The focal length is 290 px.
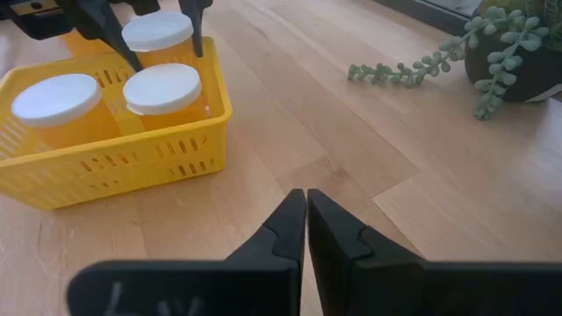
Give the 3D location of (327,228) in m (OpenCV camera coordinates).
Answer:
(0.012, 0.018, 0.074)

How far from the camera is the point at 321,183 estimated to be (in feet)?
0.671

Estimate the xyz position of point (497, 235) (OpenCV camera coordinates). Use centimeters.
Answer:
(13.2, 4.7, 17.2)

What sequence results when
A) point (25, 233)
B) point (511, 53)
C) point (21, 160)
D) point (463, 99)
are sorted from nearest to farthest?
point (21, 160)
point (25, 233)
point (511, 53)
point (463, 99)

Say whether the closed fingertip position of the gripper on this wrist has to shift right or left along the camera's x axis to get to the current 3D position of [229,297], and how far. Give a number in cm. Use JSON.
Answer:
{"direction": "left", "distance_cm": 1.7}

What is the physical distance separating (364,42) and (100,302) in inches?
14.54

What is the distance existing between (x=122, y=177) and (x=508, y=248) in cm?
24.1

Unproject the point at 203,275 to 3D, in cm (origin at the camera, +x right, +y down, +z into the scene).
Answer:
(-0.9, 1.4, 3.5)

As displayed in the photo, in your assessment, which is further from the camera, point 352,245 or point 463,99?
point 463,99

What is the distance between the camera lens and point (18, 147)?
18.7 centimetres

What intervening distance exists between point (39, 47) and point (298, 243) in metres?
0.469

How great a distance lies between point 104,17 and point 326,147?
0.617 feet

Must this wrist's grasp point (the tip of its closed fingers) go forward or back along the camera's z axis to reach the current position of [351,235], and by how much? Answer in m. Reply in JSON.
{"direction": "back", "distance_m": 0.041}

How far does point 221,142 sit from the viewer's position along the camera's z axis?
0.191 meters

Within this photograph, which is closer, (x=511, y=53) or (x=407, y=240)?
(x=407, y=240)

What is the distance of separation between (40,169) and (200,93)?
0.321 feet

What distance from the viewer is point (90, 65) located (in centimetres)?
22.7

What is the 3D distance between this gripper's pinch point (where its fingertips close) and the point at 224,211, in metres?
0.096

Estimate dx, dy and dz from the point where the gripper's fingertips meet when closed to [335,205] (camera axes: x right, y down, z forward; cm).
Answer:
(0.6, -0.4, -2.2)

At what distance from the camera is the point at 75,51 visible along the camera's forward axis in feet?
0.876

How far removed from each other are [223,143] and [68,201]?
10.6cm

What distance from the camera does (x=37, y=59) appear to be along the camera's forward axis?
1.143 feet

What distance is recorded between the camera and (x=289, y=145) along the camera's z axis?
23.2 cm

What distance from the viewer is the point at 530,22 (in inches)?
7.95

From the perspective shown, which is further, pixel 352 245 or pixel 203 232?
pixel 203 232

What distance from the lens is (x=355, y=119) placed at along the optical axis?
25.1 centimetres

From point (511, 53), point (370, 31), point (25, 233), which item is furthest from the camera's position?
point (370, 31)
